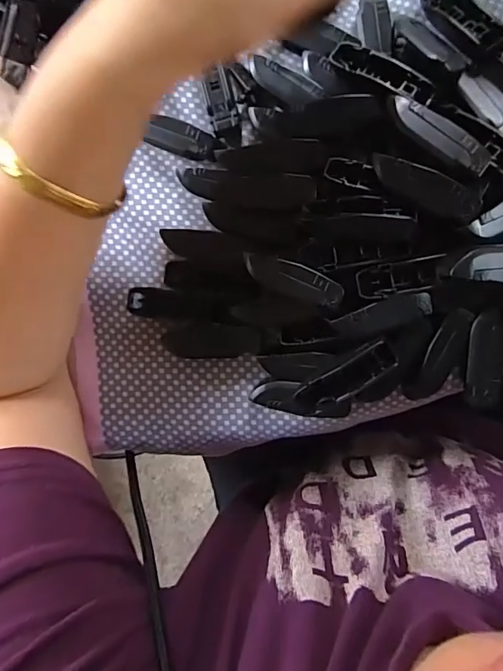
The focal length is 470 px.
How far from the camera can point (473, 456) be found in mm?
310

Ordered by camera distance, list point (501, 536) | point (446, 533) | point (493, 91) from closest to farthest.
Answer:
1. point (493, 91)
2. point (501, 536)
3. point (446, 533)

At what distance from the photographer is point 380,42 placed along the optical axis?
0.749ft

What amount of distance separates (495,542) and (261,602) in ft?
0.401

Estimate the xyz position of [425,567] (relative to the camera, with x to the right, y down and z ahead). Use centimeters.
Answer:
(9.6, 12.5, 26.4)

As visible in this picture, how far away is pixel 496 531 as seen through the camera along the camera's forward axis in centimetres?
25.0

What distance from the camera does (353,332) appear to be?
240mm

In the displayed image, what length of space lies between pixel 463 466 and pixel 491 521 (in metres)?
0.046

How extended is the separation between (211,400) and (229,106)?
16.8cm

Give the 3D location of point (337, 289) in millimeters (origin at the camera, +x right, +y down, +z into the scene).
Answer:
(43, -24, 230)

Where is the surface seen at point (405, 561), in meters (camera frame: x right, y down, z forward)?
(0.087, 0.124, 0.270)

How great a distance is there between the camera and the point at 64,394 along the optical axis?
0.896 feet

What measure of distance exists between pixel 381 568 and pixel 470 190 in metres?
0.195

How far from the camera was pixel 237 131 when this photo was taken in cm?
26.1

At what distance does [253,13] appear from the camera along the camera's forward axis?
0.147 m

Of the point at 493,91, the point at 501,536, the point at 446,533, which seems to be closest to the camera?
the point at 493,91

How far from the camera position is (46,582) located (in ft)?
0.667

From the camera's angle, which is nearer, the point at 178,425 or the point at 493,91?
the point at 493,91

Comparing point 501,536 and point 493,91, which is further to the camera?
point 501,536

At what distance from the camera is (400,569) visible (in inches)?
10.39

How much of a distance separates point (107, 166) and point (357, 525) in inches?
9.22

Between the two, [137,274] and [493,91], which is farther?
[137,274]

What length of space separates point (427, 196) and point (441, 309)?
6.2cm
